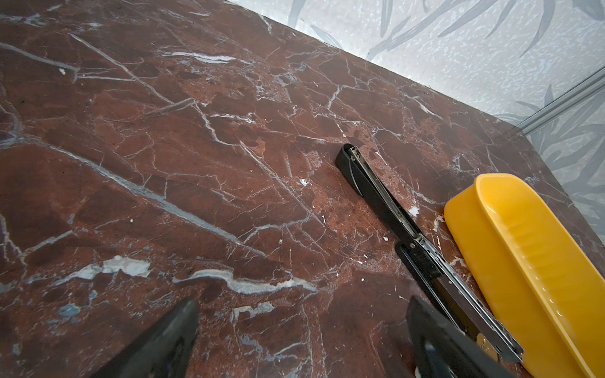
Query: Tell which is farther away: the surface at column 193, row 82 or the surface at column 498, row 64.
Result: The surface at column 498, row 64
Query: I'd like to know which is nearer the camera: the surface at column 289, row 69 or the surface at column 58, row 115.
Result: The surface at column 58, row 115
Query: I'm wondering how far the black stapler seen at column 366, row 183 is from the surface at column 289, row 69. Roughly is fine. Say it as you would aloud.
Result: Two hundred thirty-nine millimetres
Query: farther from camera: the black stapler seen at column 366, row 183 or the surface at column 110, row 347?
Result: The black stapler seen at column 366, row 183
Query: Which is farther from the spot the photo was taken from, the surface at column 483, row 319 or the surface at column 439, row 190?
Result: The surface at column 439, row 190
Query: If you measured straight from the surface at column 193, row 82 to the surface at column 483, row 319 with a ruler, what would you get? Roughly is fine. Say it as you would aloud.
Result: Four hundred twenty-eight millimetres
